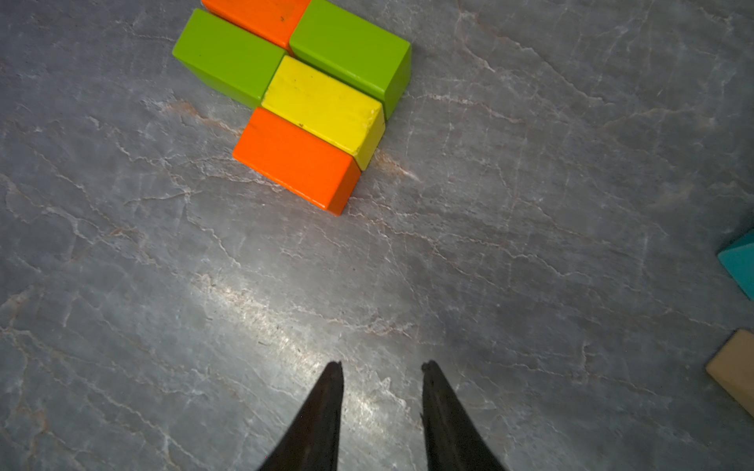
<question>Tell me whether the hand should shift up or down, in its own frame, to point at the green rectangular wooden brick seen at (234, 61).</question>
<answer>up</answer>
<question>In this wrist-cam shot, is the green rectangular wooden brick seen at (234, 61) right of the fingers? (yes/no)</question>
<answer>No.</answer>
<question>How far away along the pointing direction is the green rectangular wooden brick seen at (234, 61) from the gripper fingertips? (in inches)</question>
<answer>4.2</answer>
